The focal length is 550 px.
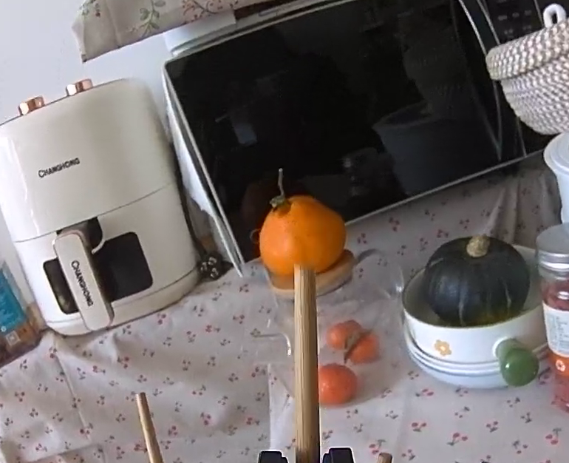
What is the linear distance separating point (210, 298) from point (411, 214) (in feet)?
0.90

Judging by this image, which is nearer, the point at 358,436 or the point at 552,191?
the point at 358,436

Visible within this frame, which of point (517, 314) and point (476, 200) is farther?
point (476, 200)

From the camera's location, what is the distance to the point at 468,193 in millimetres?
701

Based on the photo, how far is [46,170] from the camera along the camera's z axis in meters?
0.62

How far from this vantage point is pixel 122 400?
2.184ft

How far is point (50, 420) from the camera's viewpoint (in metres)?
0.64

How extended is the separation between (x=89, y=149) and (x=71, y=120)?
42 mm

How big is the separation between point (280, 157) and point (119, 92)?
0.23m

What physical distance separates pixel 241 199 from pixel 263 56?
0.16 meters

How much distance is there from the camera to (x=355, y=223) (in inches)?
26.77

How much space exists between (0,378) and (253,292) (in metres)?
0.36

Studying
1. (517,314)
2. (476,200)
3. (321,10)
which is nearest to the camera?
(517,314)

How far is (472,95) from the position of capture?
2.092 ft

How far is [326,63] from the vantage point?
1.944 ft

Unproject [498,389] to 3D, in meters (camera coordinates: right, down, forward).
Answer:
(0.195, 0.139, 0.460)

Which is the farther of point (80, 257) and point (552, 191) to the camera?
point (552, 191)

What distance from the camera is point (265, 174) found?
2.003 ft

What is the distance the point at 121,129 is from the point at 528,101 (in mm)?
463

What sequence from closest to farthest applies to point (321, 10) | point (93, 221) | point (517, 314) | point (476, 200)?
point (517, 314) < point (321, 10) < point (93, 221) < point (476, 200)

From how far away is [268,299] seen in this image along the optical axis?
2.236ft

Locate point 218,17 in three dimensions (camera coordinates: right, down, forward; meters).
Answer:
(-0.069, -0.226, 0.547)

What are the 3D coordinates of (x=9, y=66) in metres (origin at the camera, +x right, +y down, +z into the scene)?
(-0.453, -0.289, 0.813)
